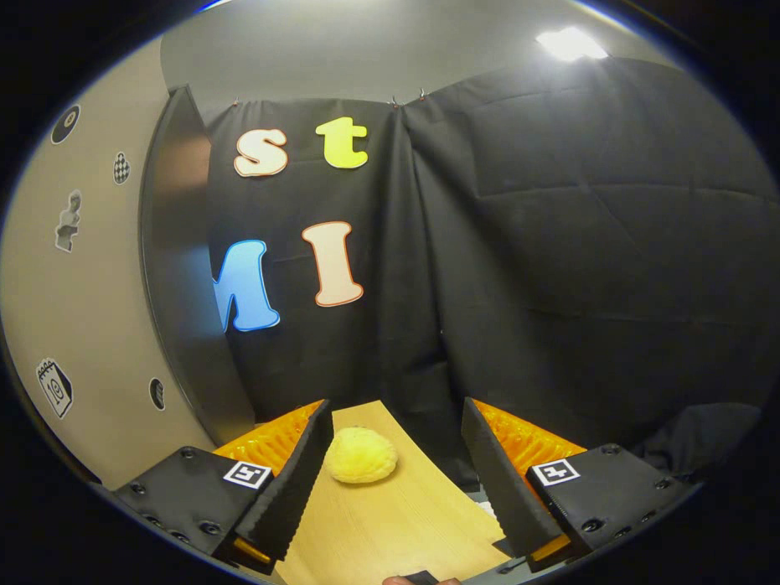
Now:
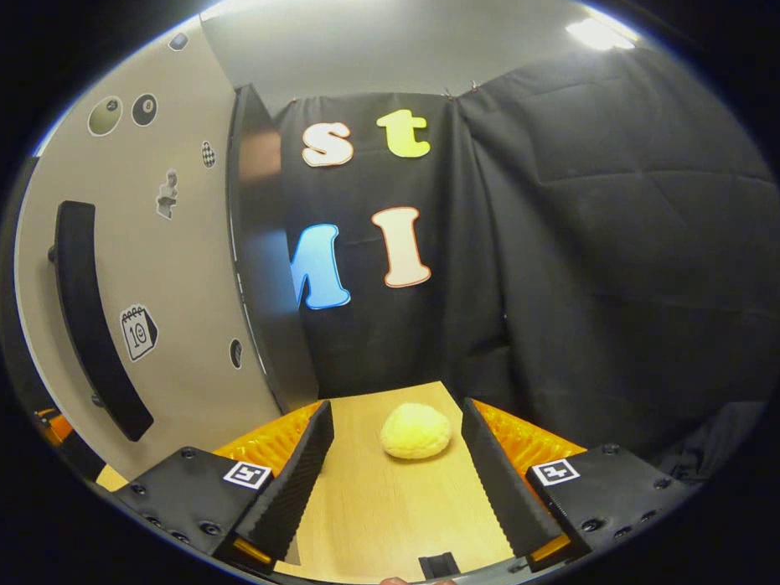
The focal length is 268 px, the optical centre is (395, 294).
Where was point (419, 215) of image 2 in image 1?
[351, 230]
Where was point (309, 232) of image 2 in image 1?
[235, 249]
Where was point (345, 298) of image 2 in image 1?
[274, 319]
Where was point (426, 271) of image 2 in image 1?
[358, 289]
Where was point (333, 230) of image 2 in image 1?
[261, 246]
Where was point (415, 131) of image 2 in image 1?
[354, 140]
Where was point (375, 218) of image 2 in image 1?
[306, 233]
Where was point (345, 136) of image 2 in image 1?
[281, 144]
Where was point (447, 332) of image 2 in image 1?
[382, 350]
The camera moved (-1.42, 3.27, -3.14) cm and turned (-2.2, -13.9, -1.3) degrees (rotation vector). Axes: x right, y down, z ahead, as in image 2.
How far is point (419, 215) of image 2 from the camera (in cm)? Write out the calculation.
Same point in image 1: (351, 230)
Lens distortion: too large to triangulate
Estimated depth ≈ 88.6 cm
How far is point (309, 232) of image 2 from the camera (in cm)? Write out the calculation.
Same point in image 1: (235, 249)
Lens distortion: too large to triangulate
Estimated depth ≈ 78.6 cm
